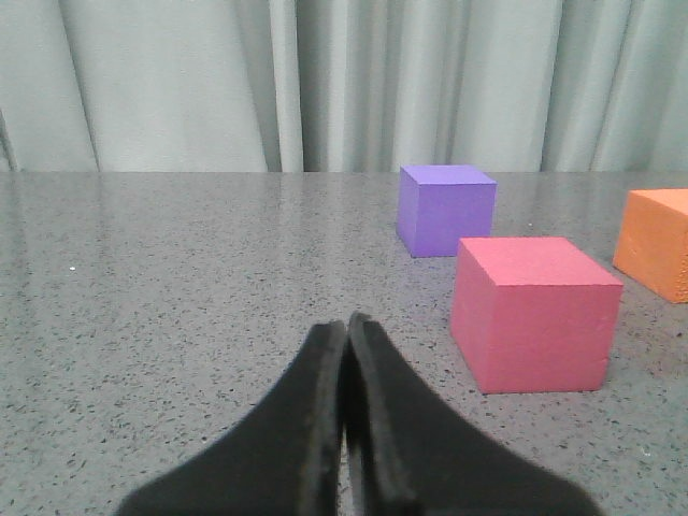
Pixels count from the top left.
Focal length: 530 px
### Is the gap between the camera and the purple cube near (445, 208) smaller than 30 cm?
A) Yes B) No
B

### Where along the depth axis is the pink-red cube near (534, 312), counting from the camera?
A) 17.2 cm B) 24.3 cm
B

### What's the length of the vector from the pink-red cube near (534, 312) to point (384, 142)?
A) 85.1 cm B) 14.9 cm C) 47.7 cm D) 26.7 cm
C

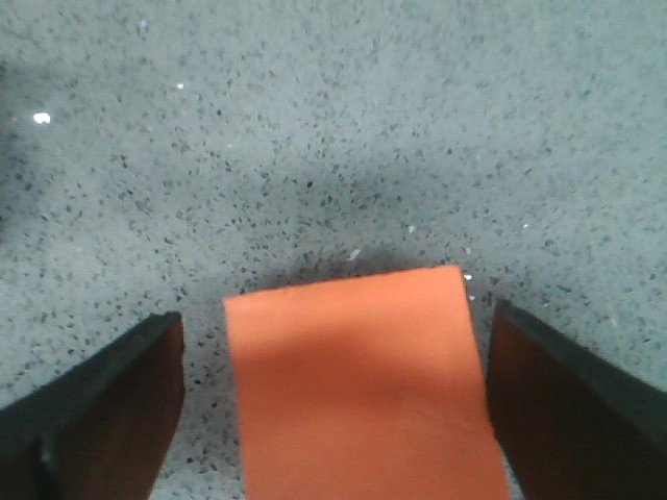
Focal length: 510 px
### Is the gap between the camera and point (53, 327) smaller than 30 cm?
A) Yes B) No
A

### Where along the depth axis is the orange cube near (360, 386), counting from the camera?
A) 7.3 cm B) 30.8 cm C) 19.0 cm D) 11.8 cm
D

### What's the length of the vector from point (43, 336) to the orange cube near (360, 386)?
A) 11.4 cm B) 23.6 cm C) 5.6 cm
A

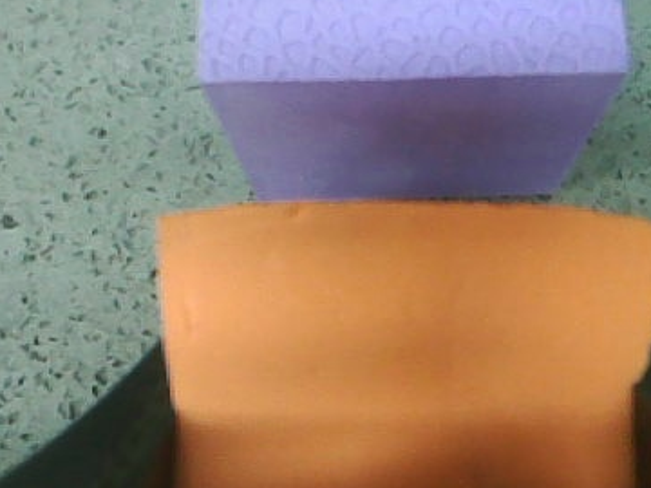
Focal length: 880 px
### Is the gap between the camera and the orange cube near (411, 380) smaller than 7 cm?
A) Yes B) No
B

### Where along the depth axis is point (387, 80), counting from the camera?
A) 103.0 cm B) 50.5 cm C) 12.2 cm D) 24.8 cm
C

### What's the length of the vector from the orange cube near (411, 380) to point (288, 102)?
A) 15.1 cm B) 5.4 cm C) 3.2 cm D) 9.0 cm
B

